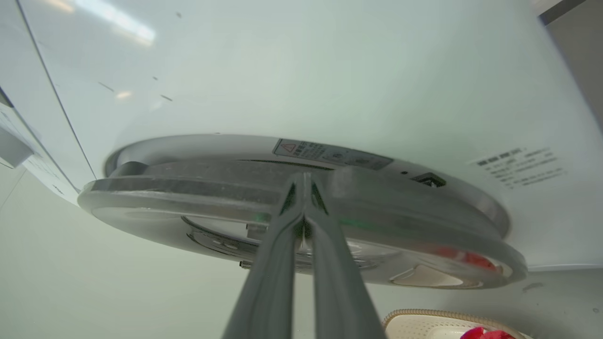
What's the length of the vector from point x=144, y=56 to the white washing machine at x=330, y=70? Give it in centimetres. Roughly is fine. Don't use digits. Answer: eight centimetres
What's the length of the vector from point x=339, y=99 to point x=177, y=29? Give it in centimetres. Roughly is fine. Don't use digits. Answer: seven centimetres
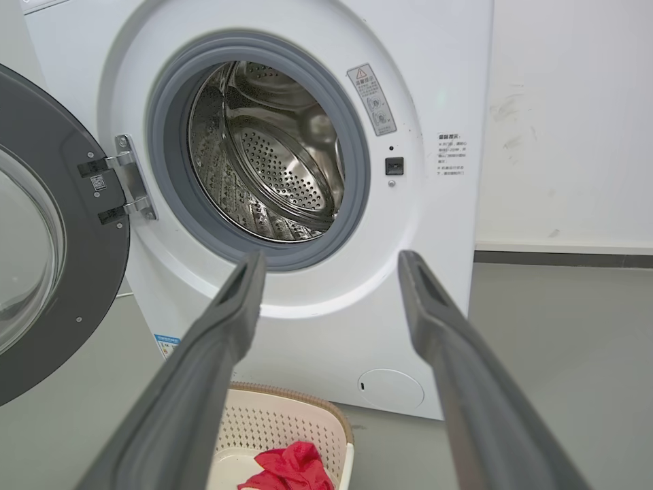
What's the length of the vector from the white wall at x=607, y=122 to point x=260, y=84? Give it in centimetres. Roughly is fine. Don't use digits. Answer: eighty-five centimetres
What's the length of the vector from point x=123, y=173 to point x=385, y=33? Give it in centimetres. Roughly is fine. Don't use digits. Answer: forty-four centimetres
